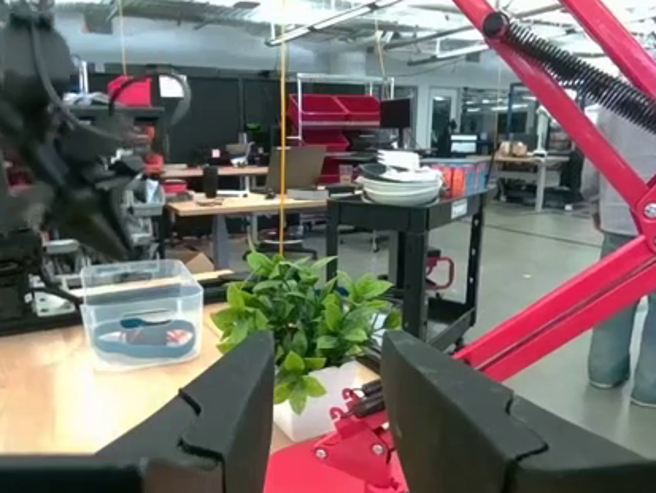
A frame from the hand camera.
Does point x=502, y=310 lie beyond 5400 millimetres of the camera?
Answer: No.
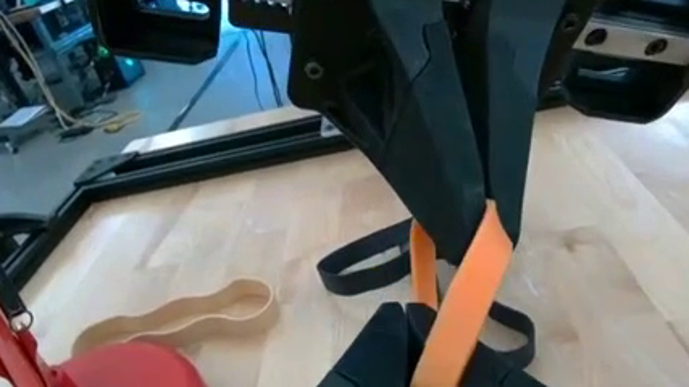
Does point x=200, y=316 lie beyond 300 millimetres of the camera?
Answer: Yes.
